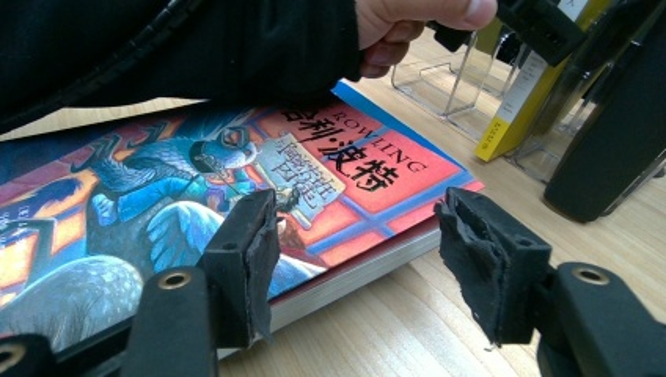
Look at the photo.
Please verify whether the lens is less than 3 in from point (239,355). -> Nope.
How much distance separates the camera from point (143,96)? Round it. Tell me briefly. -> I'd estimate 8 in.
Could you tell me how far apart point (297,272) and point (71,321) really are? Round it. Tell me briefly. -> Roughly 3 in in a straight line.
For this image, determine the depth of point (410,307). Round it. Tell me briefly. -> It's 8 in away.
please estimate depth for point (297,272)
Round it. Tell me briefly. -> Its depth is about 5 in.
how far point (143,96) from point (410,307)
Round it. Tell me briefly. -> approx 8 in
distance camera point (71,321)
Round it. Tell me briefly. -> It's roughly 5 in from the lens.
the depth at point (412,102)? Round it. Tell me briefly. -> Close to 14 in.
